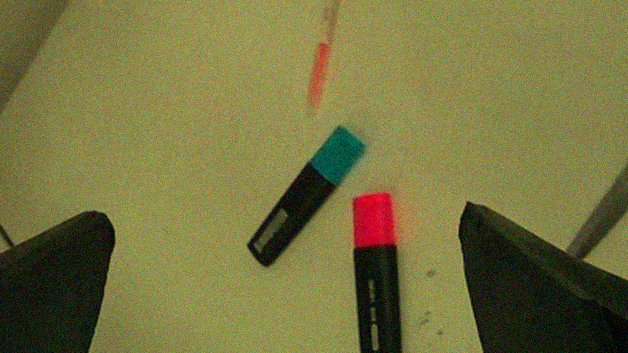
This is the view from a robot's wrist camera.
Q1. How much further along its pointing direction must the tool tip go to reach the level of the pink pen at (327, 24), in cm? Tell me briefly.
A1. Roughly 27.8 centimeters ahead of the tips.

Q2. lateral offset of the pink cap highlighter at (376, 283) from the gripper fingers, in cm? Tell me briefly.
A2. Looks like 4.6 centimeters to the right.

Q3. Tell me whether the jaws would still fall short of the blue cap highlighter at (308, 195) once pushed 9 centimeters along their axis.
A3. Yes.

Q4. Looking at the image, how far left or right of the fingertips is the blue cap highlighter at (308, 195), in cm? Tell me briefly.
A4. Best guess: 0.8 centimeters to the right.

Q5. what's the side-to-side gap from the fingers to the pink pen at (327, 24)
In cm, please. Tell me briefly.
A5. Close to 2.2 centimeters to the right.

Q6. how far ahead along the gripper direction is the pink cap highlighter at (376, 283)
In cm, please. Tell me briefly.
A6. About 8.2 centimeters along the axis.

